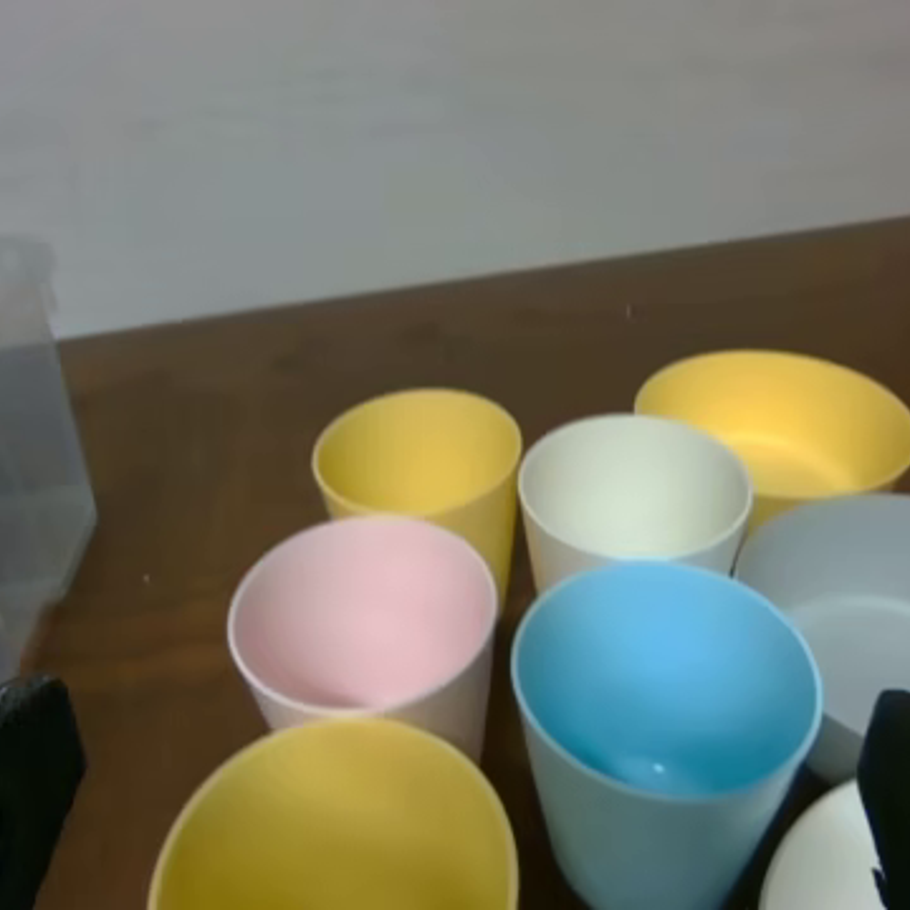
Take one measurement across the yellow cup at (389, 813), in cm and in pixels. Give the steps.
Physical size ≈ 7.1 cm
Edge pixels: (183, 813), (504, 813)
Size in the image = 504 - 183 = 321 px
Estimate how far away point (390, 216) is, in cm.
59.1
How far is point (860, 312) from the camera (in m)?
0.542
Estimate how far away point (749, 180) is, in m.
0.632
